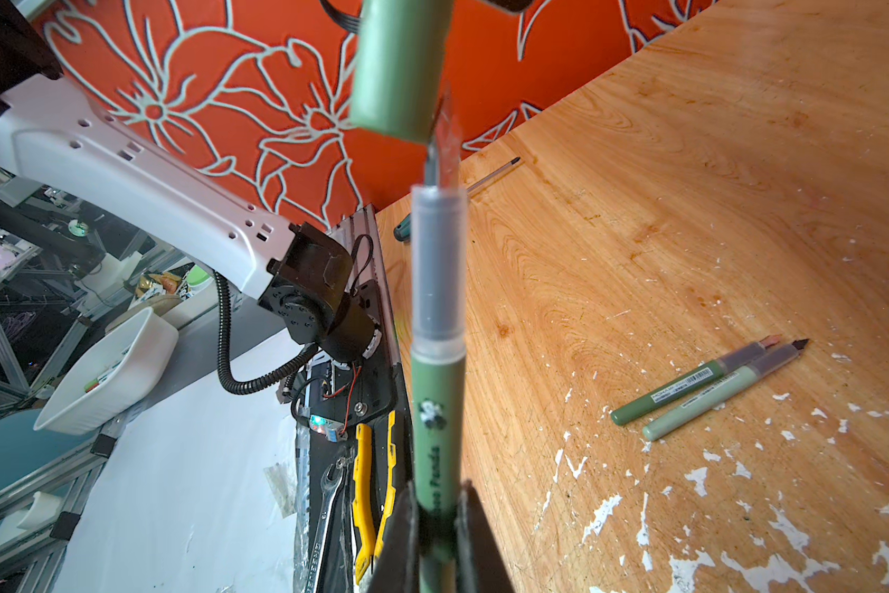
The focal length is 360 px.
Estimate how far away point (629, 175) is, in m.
0.415
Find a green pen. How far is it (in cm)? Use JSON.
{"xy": [719, 367], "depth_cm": 25.0}
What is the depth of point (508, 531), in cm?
25.7
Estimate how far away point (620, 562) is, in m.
0.220
